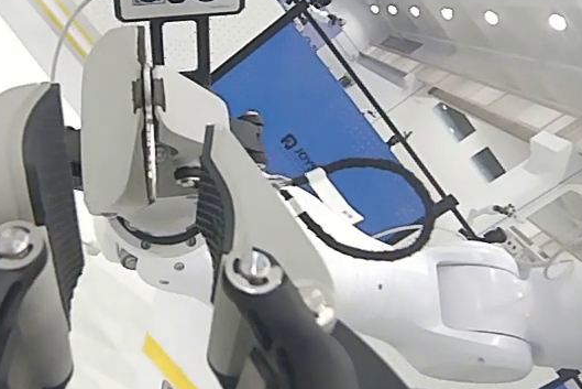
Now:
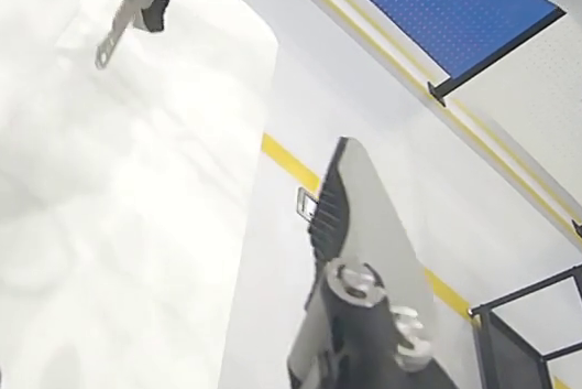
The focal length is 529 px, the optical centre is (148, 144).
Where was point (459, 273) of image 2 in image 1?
out of view
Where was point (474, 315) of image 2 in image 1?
out of view
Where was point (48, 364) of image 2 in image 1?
out of view
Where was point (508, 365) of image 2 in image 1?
out of view
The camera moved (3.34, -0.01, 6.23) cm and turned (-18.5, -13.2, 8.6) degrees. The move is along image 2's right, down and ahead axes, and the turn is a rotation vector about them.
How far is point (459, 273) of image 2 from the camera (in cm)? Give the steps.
Match in image 1: out of view, so can't triangulate
Depth by eye ~ 234.6 cm
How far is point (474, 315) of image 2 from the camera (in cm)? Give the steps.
Match in image 1: out of view, so can't triangulate
Depth by eye ~ 218.1 cm
